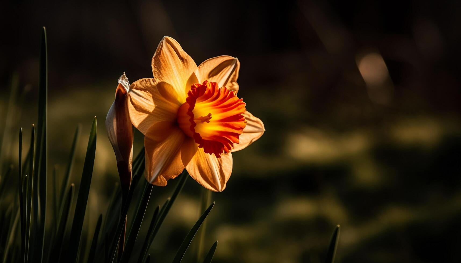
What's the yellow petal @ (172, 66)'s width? 2.2 centimetres.
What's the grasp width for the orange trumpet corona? 4.0 centimetres.
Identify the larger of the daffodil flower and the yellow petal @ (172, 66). The daffodil flower.
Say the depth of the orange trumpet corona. 25.0 centimetres.
